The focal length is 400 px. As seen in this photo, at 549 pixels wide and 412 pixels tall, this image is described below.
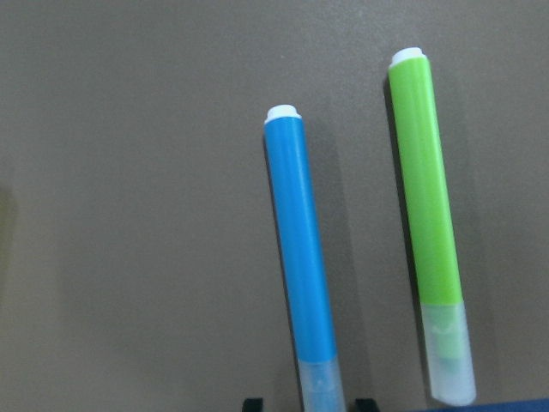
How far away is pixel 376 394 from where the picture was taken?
6.10 inches

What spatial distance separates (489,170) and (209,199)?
0.114m

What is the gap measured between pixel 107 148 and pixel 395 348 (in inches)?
5.75

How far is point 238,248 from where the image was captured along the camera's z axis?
16.4 cm

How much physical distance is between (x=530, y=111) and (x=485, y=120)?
0.018 m

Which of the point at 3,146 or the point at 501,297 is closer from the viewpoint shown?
the point at 501,297

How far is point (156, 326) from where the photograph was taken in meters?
0.165

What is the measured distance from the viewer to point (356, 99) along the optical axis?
0.542ft

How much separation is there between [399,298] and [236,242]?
6.9cm

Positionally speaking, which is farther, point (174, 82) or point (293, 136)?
point (174, 82)

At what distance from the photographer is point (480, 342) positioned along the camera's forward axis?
153 millimetres

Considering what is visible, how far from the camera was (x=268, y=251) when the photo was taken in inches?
6.43

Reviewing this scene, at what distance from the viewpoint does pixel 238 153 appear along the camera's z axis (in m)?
0.168

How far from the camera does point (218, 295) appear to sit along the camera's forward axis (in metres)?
0.163

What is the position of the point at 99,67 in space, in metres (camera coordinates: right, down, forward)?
(-0.078, -0.061, 0.176)

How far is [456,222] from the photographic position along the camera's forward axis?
0.158 m

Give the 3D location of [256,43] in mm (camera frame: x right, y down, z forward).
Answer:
(-8, -70, 171)

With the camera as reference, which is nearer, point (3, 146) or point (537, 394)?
point (537, 394)

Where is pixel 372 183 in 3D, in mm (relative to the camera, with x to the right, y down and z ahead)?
(40, -9, 162)

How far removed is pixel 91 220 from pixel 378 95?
133 mm

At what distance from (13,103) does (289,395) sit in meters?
0.175
